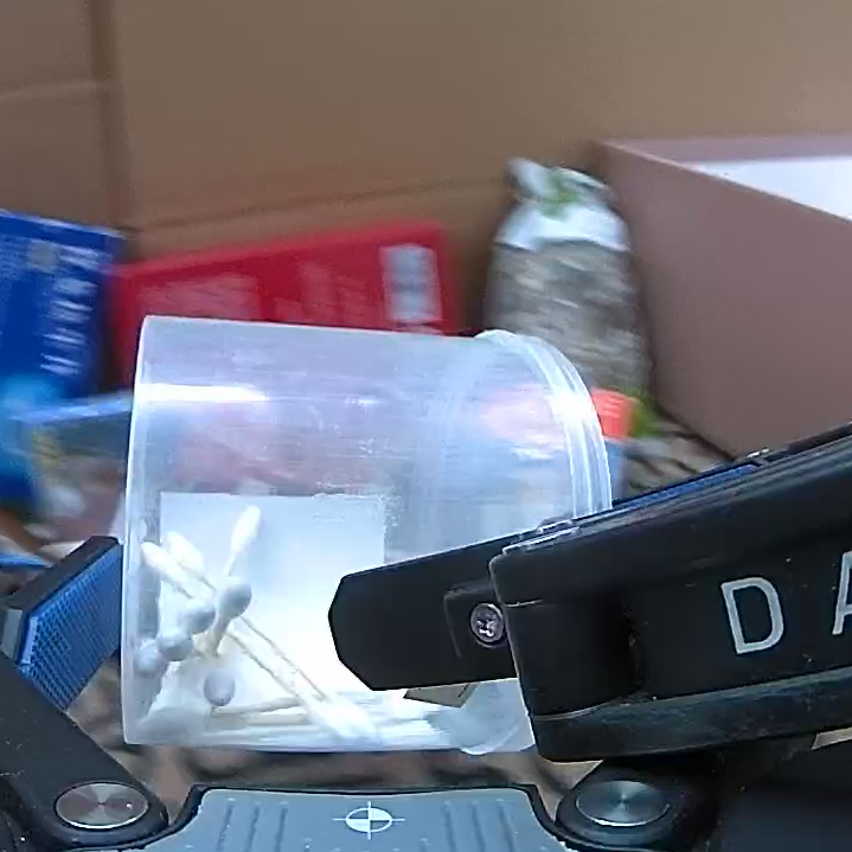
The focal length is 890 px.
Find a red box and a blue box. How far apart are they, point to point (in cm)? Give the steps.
Red box: pixel (375, 276), depth ≈ 35.9 cm
Blue box: pixel (32, 325), depth ≈ 31.9 cm
Difference across the image ≈ 13.1 cm
Depth difference = 35.9 - 31.9 = 4.0 cm
Total distance = sqrt(difference across the image^2 + depth difference^2) = sqrt(13.1^2 + 4.0^2) = 13.7 cm
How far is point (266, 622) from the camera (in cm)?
12.5
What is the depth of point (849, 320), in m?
0.293
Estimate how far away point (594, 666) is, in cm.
6.6
